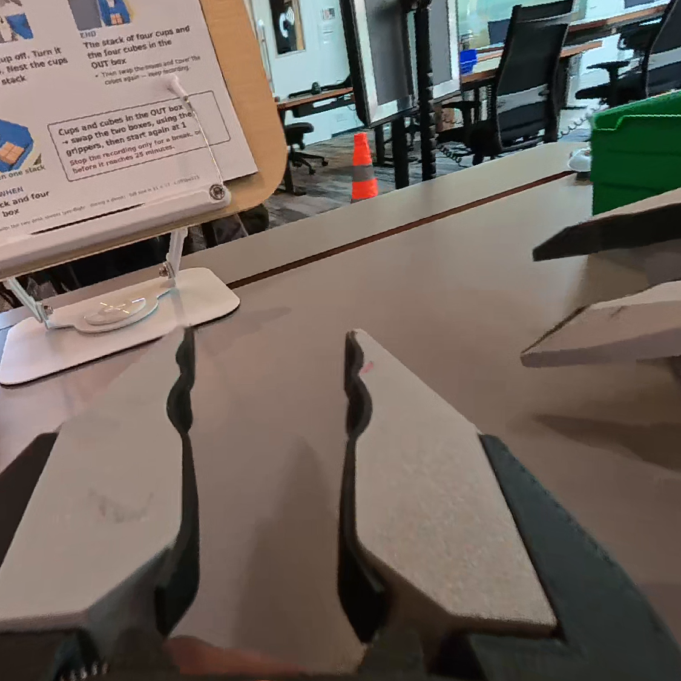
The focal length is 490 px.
Along the viewing direction, how far away is the spot at pixel (453, 295)? (in cm) Tell me briefly. Answer: Close to 41.8cm.
how far away is the spot at pixel (30, 580) from the camera in this shot
(in cm) Tell me briefly. Answer: About 5.9cm from the camera.
Figure out the depth difference between the spot at pixel (94, 199) and the closer spot at pixel (559, 571)
(in cm) Tell me briefly. Answer: 26.8cm farther.
Is distance camera to the spot at pixel (429, 25) smaller than 200cm? Answer: yes
Quick one: the spot at pixel (598, 482) or the spot at pixel (534, 621), which is farther out from the camera? Tell me briefly. Answer: Farther: the spot at pixel (598, 482)
